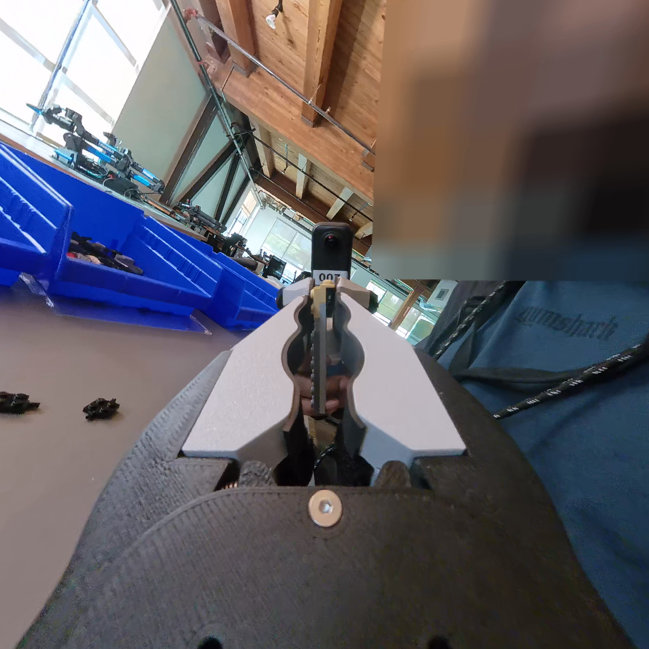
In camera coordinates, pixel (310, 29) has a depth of 2.82 metres.
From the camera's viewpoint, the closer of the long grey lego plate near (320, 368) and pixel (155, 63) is the long grey lego plate near (320, 368).
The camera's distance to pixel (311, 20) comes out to 2.73 metres.
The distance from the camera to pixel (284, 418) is 0.07 metres.
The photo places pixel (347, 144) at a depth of 4.63 metres.
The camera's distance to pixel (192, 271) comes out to 0.49 metres.
